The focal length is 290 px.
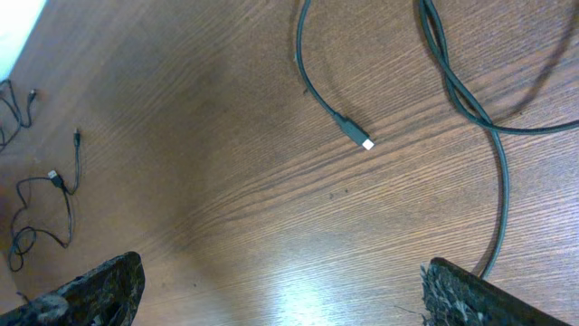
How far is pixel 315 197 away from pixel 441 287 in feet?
0.64

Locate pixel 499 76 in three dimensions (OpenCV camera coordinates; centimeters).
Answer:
(14.3, -5.8, 19.6)

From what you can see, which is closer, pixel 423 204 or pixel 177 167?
pixel 423 204

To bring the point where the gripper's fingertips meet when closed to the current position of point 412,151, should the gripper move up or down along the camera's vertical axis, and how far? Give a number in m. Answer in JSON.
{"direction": "up", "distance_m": 0.043}

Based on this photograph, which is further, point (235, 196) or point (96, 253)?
point (96, 253)

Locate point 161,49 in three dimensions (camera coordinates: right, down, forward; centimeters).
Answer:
(-14.7, -13.2, 34.1)

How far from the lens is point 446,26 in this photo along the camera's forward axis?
0.20 m

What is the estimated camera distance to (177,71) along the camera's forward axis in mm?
335

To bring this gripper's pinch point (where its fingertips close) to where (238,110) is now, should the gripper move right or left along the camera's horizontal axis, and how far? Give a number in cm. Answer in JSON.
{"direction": "left", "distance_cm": 5.0}

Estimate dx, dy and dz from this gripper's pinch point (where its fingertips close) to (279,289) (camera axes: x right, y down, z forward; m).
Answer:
(-0.009, 0.105, 0.228)

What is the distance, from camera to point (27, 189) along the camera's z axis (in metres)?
0.59

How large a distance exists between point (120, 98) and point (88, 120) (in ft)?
0.30

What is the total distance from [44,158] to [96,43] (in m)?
0.27

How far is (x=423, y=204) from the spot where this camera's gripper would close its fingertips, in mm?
177

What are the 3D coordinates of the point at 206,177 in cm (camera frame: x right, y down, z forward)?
(-9.4, 1.7, 34.3)

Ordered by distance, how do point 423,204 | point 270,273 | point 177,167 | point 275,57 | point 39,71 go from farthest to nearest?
point 39,71, point 177,167, point 270,273, point 275,57, point 423,204

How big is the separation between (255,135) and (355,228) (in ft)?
0.44

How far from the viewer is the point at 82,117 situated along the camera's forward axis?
17.58 inches

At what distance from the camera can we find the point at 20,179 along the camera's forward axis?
0.60 metres

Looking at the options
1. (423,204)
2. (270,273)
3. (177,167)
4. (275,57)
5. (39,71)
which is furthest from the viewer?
(39,71)

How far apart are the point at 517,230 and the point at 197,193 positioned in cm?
31.1

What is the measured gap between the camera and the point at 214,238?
35.6 cm

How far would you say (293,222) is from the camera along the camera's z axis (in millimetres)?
297

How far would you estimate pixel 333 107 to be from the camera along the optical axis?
10.04 inches

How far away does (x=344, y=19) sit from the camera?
0.779 ft

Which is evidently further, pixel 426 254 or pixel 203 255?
pixel 203 255

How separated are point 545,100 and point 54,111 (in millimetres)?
628
